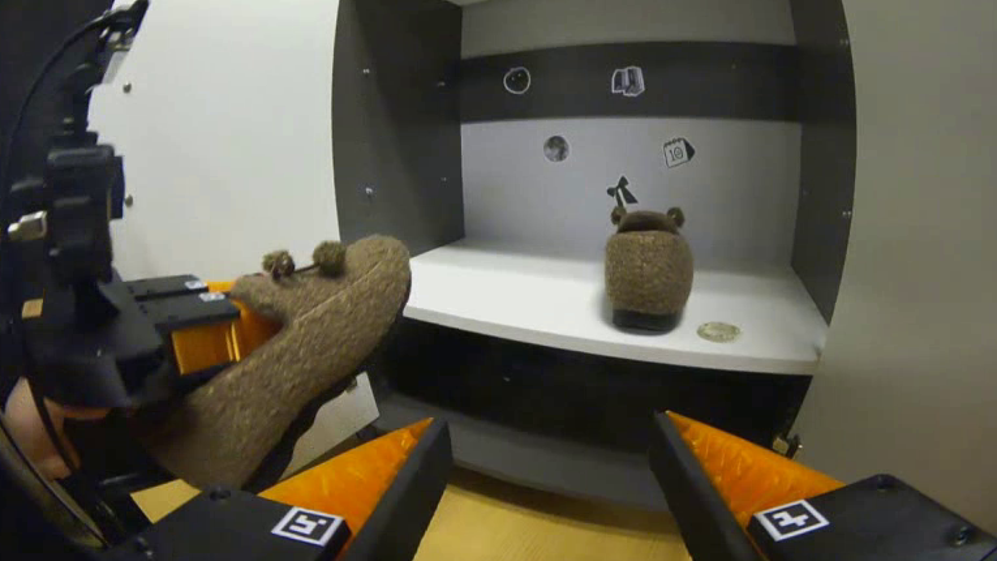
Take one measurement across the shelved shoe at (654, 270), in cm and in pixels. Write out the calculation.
Actual size ≈ 7.1 cm
Edges: (603, 269), (693, 271)
Size in pixels = √((693 − 603)² + (271 − 269)²) = 90 px
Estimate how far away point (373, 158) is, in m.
0.459
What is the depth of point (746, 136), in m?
0.476
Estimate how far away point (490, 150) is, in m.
0.615
